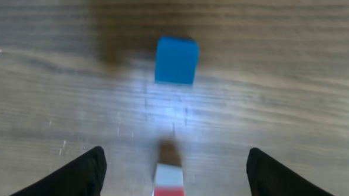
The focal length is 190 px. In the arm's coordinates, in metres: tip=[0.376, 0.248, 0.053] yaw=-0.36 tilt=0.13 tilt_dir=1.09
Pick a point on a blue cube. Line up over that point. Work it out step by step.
Blue cube: at (176, 60)
Spot straight below the gripper: (176, 103)
Offset right in the image ≈ -0.001 m
Offset up in the image ≈ 0.041 m
Image right, in the arm's axes = (cos(yaw), sin(yaw)) = (cos(-0.36), sin(-0.36)) = (0.936, -0.352)
Image up, in the arm's axes = (-sin(yaw), cos(yaw)) = (0.352, 0.936)
Move = offset right × image right + offset up × image up = -0.001 × (0.936, -0.352) + 0.041 × (0.352, 0.936) = (0.013, 0.039) m
New position = tip + move = (0.376, 0.248) + (0.013, 0.039) = (0.389, 0.287) m
Distance to move = √(0.013² + 0.039²) = 0.041 m
Lined up to begin with (within 0.02 m)? 0.041 ≥ 0.02, so no
